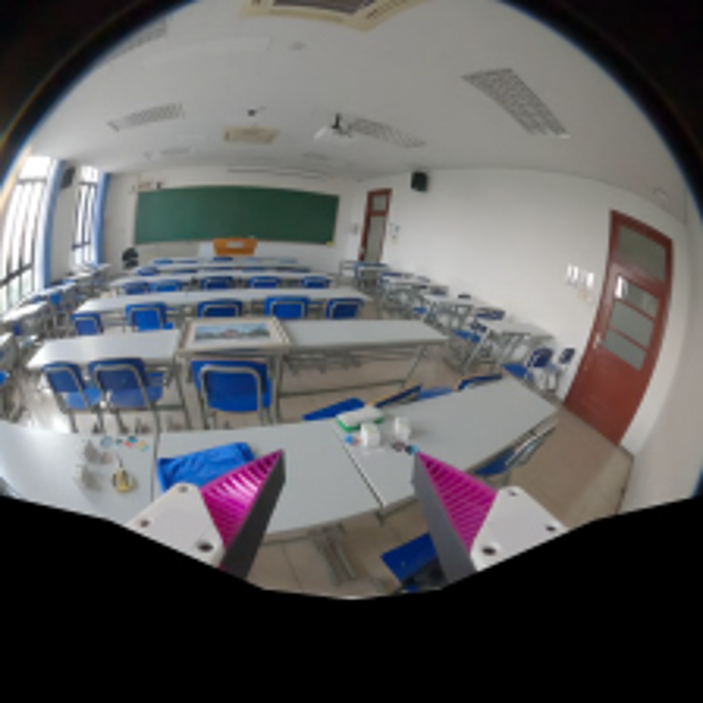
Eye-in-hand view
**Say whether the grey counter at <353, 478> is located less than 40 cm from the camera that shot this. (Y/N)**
N

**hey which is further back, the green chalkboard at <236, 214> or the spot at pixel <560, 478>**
the green chalkboard at <236, 214>

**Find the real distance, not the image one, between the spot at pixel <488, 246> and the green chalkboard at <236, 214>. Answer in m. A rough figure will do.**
5.85 m

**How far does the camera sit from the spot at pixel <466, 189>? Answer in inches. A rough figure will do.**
166 in

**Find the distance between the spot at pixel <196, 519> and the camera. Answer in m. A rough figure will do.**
0.07 m

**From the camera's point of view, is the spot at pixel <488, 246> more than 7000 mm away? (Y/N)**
N

